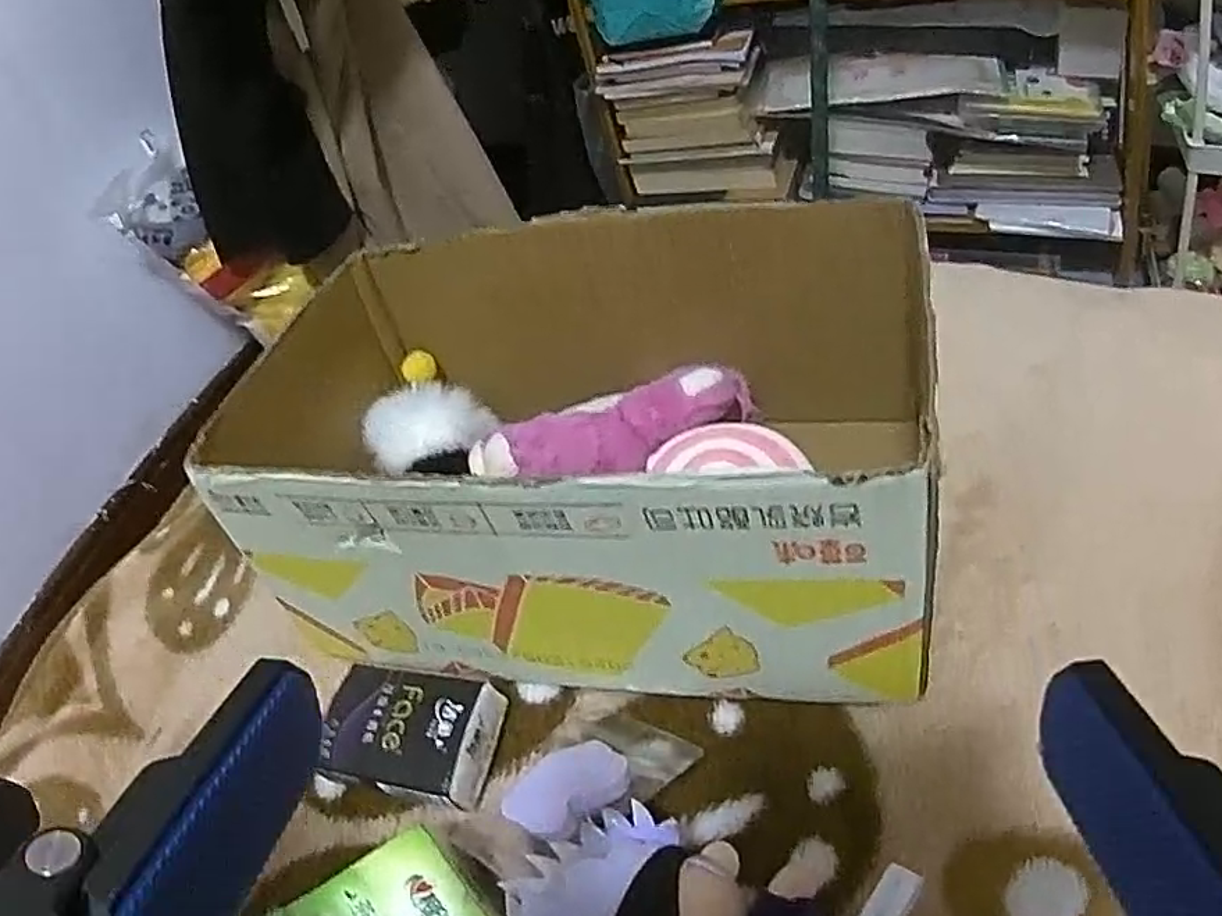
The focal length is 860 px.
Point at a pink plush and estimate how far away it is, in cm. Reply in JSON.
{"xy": [604, 435], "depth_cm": 30.8}
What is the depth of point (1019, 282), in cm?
43.7
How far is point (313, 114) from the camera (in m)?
0.957
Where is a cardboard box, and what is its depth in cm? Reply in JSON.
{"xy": [790, 580], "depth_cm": 23.3}
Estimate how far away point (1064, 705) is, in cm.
9.7
